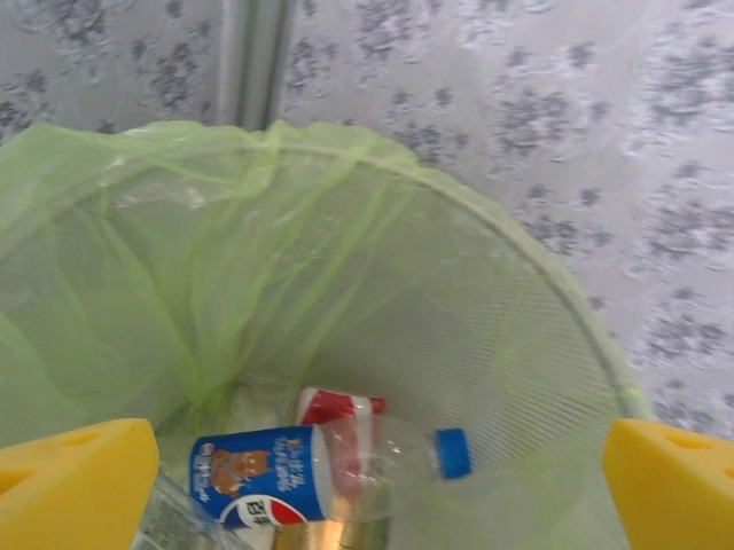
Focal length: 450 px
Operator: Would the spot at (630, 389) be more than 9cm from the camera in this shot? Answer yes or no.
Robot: yes
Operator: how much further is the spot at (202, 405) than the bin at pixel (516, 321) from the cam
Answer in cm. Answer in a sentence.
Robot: Relative to the bin at pixel (516, 321), the spot at (202, 405) is further back by 14.2cm.
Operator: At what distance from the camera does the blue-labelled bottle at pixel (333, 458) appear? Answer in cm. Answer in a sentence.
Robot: The depth of the blue-labelled bottle at pixel (333, 458) is 27.6cm.
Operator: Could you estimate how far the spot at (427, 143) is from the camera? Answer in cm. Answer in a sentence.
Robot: The spot at (427, 143) appears at a camera distance of 32.8cm.
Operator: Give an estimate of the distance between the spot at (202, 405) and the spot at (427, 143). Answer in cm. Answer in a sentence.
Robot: The distance separating the spot at (202, 405) and the spot at (427, 143) is roughly 28.2cm.
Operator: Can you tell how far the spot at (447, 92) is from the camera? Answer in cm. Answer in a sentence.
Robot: From where the picture was taken, the spot at (447, 92) is about 29.7cm away.
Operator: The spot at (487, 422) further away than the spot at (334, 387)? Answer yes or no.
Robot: no
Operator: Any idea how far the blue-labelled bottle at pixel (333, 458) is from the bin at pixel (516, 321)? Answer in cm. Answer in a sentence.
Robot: The distance separating the blue-labelled bottle at pixel (333, 458) and the bin at pixel (516, 321) is roughly 13.9cm.
